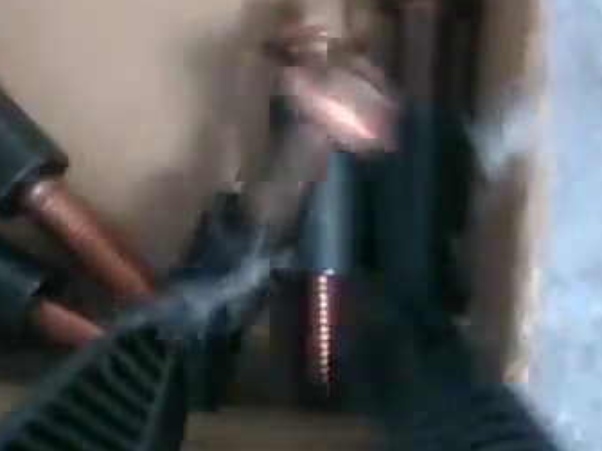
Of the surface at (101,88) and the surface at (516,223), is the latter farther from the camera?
no

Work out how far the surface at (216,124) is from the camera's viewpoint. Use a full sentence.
The surface at (216,124) has a depth from the camera of 0.167 meters.

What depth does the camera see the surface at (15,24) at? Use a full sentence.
As far as I can tell, the surface at (15,24) is 0.171 meters from the camera.

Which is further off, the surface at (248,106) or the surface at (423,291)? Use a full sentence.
In this photo, of the surface at (248,106) and the surface at (423,291), the more distant one is the surface at (248,106).

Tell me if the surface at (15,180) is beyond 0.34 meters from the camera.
no

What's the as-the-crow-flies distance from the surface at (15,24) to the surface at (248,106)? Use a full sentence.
distance from the surface at (15,24) to the surface at (248,106) is roughly 0.054 meters

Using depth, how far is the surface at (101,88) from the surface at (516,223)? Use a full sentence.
The 3D distance between the surface at (101,88) and the surface at (516,223) comes to 0.094 meters.

